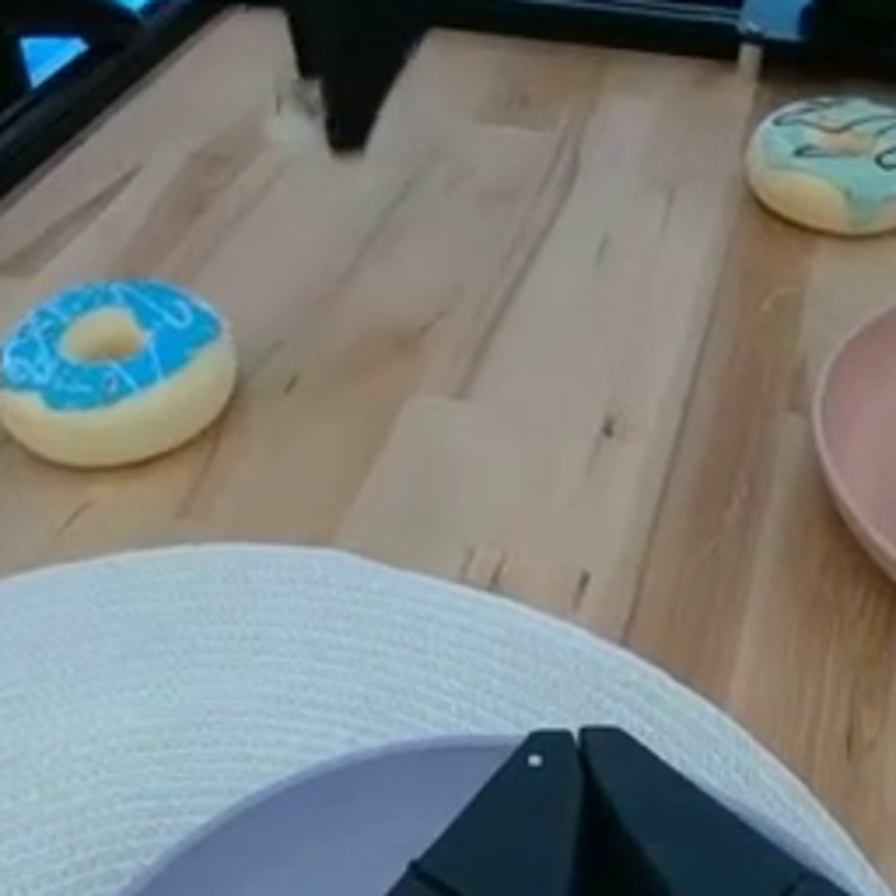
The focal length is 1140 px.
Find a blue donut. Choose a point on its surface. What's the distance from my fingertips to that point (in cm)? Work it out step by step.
Where the fingertips would meet: at (585, 787), depth ≈ 11.0 cm
Blue donut: at (71, 383), depth ≈ 37.3 cm
Ahead = object depth - fingertip depth = 37.3 - 11.0 = 26.3 cm
Right of the fingertips ≈ -14.5 cm
Down from the fingertips ≈ -8.7 cm
Total distance = √(ahead² + right² + down²) = √(26.3² + (-14.5)² + (-8.7)²) = 31.3 cm
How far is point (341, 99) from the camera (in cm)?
40.4
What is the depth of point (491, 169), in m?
0.531
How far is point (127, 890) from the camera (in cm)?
24.8
